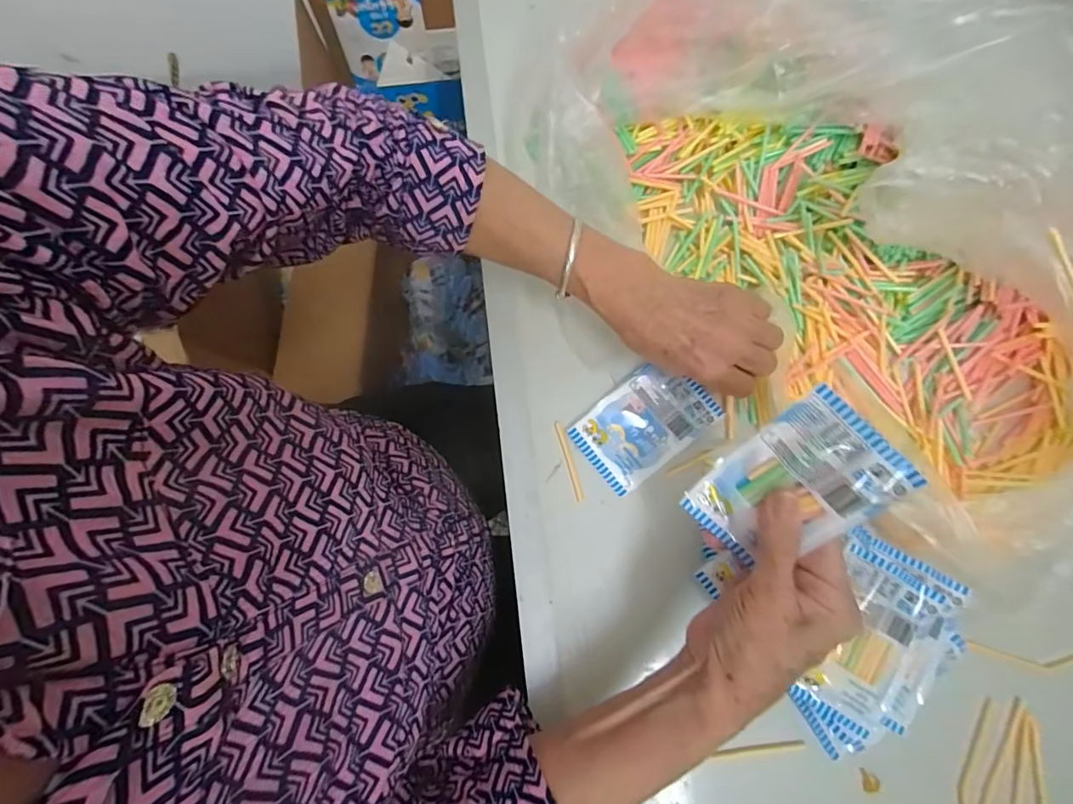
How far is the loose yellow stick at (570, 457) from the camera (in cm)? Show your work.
Endpoints: (558, 422), (580, 502)
Actual span: about 6.5 cm
Span in pixels = sqrt((580 - 558)^2 + (502 - 422)^2) = 83 px
Focal length: about 480 px
Distance = focal length * actual span / span in pixels = 480 * 6.5 / 83 = 37.6 cm
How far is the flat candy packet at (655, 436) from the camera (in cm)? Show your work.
Endpoints: (594, 468), (696, 382)
Actual span: about 10.5 cm
Span in pixels = sqrt((696 - 594)^2 + (468 - 382)^2) = 133 px
Distance = focal length * actual span / span in pixels = 480 * 10.5 / 133 = 37.9 cm
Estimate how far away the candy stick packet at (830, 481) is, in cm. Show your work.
Endpoints: (723, 546), (877, 431)
Actual span: about 10.5 cm
Span in pixels = sqrt((877 - 723)^2 + (546 - 431)^2) = 192 px
Distance = focal length * actual span / span in pixels = 480 * 10.5 / 192 = 26.2 cm
